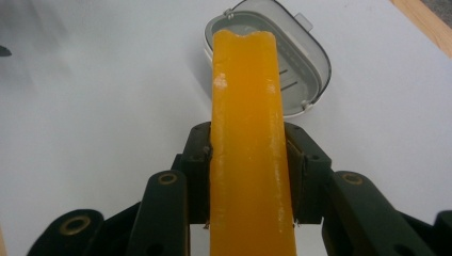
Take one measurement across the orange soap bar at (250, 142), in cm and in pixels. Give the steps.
Real size: about 2.7 cm
Endpoints: (211, 144), (285, 142)
Apparent size = sqrt((285 - 211)^2 + (144 - 142)^2) = 74 px
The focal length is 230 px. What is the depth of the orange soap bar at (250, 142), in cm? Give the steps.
Depth = focal length * real size / apparent size = 230 * 2.7 / 74 = 8.4 cm
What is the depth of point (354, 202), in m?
0.06
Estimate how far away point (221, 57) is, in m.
0.10
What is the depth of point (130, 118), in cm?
24.9
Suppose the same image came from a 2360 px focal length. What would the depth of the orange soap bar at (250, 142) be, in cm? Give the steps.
Depth = focal length * real size / apparent size = 2360 * 2.7 / 74 = 86.1 cm
